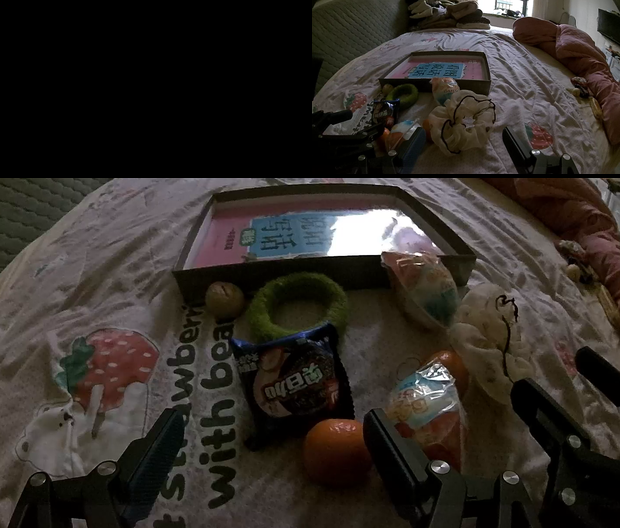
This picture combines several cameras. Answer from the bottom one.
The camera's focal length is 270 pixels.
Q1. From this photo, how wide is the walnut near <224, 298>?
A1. Approximately 3.2 cm

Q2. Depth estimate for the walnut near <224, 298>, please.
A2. Approximately 20.6 cm

